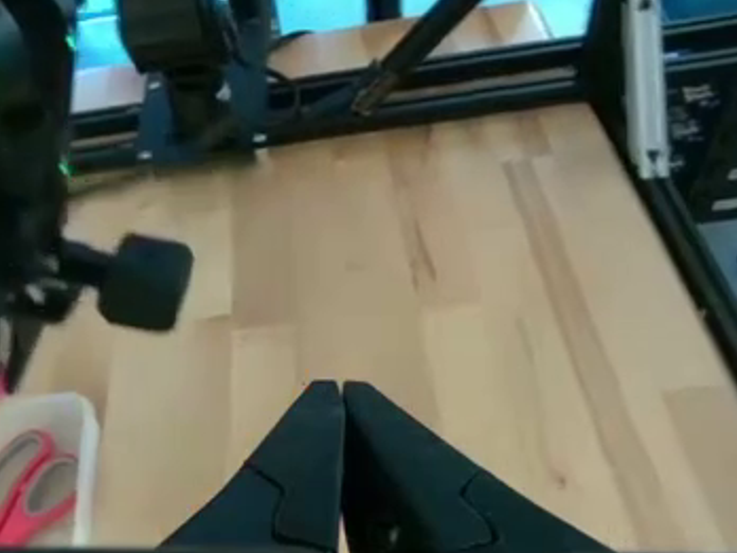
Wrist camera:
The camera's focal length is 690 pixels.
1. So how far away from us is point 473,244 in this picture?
56.0 cm
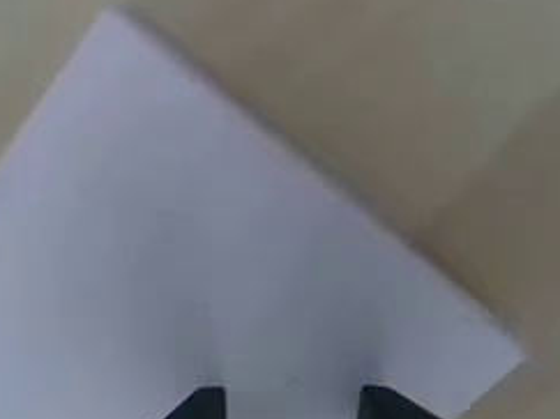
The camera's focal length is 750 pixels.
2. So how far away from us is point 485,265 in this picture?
11.3 cm
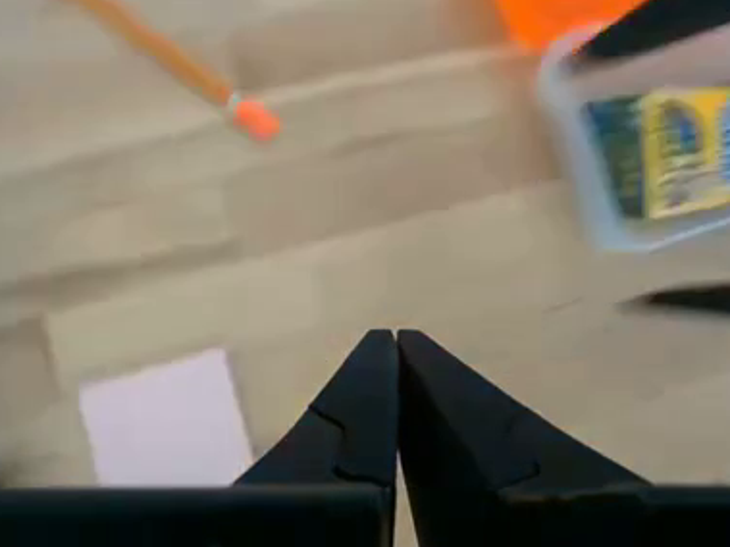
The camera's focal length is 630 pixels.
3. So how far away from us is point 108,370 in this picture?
32.0 cm
